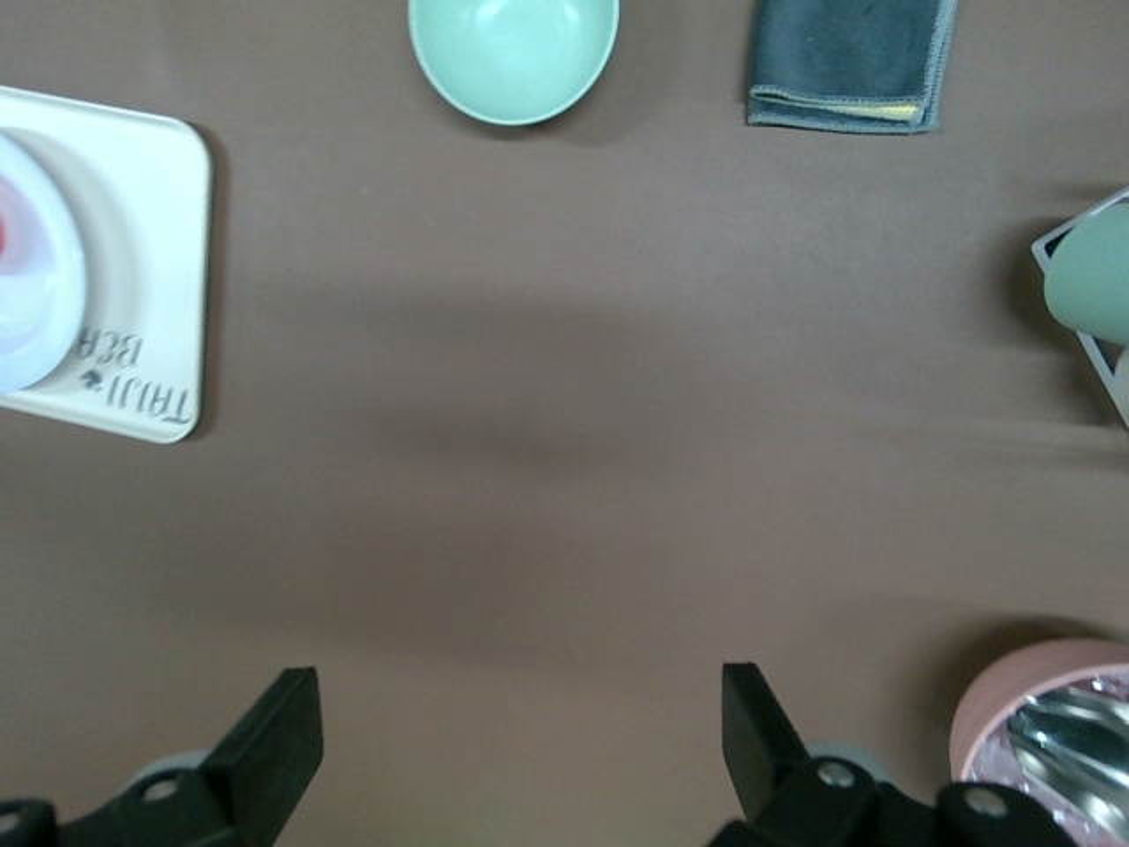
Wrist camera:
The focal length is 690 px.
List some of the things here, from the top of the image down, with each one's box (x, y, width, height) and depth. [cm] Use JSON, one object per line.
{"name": "mint green bowl", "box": [409, 0, 210, 125], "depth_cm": 47.6}
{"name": "folded blue cloth", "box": [748, 0, 208, 134], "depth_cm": 43.9}
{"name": "white rectangular tray", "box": [0, 86, 212, 357], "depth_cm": 54.6}
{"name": "pink bowl", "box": [949, 639, 180, 143], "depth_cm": 45.9}

